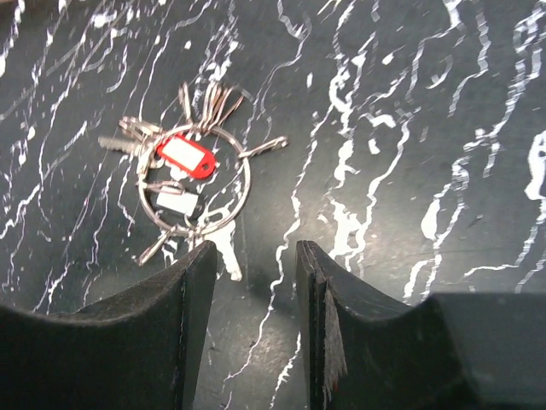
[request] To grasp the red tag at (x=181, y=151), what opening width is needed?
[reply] 2.2 centimeters
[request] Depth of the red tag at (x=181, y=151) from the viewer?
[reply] 25.1 centimeters
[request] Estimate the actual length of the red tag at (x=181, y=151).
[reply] 4.4 centimeters
